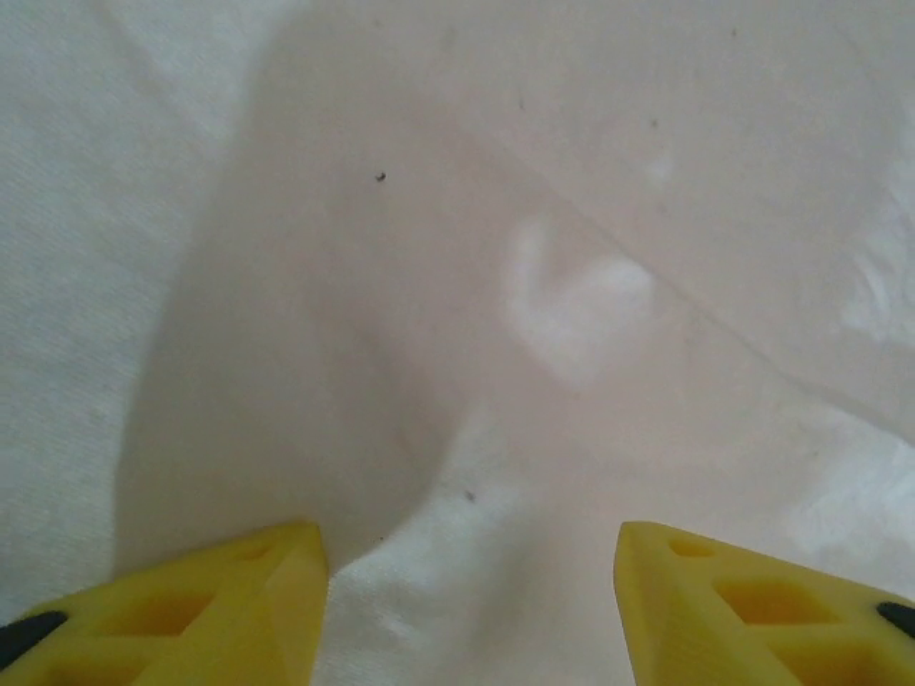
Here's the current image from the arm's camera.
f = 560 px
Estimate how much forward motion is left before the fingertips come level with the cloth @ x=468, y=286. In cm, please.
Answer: Around 3 cm.
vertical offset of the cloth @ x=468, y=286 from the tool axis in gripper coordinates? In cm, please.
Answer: 3 cm up.
